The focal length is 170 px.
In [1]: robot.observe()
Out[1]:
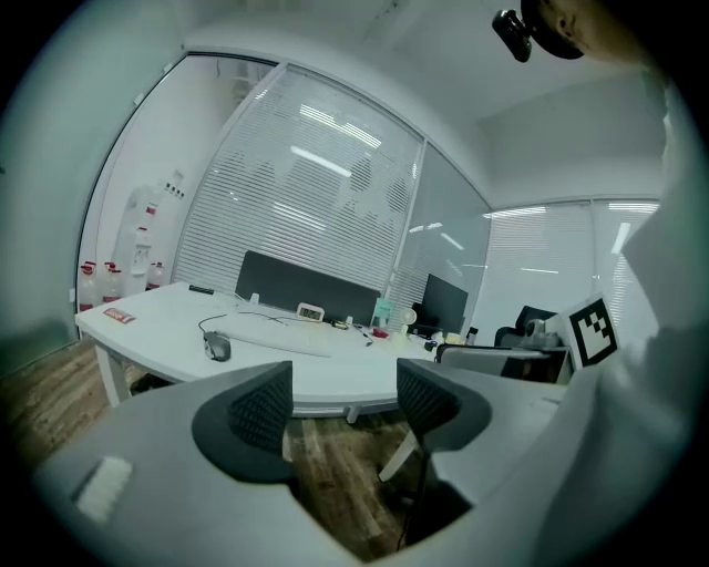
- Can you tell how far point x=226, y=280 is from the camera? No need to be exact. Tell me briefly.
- 29 inches, roughly.
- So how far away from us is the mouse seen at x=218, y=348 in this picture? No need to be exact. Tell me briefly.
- Maybe 12 inches.
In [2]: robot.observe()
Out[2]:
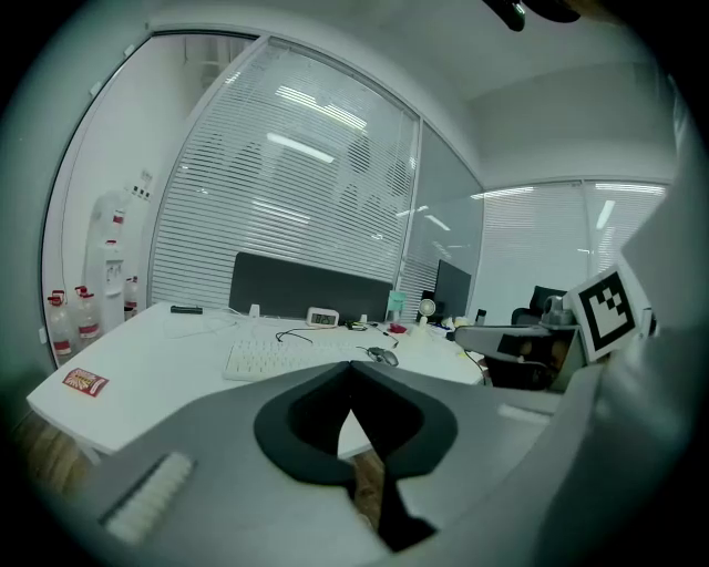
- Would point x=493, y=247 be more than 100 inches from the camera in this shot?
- no
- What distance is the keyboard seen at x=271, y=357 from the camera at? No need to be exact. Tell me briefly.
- 14 inches from the camera.
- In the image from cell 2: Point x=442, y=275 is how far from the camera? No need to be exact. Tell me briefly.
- Estimated at 40 inches.
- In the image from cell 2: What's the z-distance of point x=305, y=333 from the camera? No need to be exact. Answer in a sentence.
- The camera is 24 inches from point x=305, y=333.
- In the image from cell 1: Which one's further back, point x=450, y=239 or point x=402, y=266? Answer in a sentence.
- Point x=450, y=239 sits farther back.
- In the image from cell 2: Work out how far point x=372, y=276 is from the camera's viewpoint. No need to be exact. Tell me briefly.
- 37 inches or so.
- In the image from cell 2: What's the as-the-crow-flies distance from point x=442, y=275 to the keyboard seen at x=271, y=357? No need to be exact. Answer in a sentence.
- It's about 41 inches.
